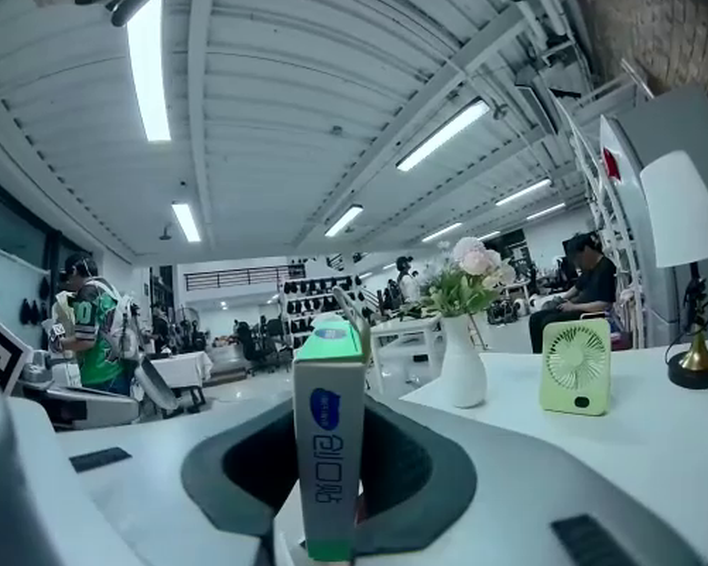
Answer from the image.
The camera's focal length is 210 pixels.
(1) If I drew a straight line from pixel column 428, row 178 to pixel column 404, row 222, how long would it be? In m, please. Number only.
Solution: 1.24
(2) How far does the camera sit from pixel column 219, row 398? In m, please. Number only.
Solution: 2.55
(3) How long would a straight line from pixel column 447, row 395 to pixel column 219, row 398 be? In m, please. Number only.
Solution: 3.35
(4) Along the viewing direction, how far away is pixel column 447, row 395? In m, please. Number only.
Solution: 0.44
(5) camera to pixel column 151, row 212 distance pls
In m, please. Number only.
Solution: 2.36
(6) depth from camera for pixel column 505, row 405
In m, please. Number only.
Solution: 0.35
(7) Which of these is closer to the viewer: pixel column 428, row 178 or pixel column 404, row 222?
Solution: pixel column 428, row 178
